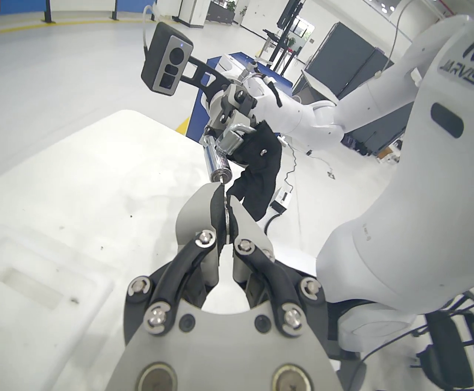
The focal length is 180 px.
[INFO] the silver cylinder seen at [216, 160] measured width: 0.02 meters
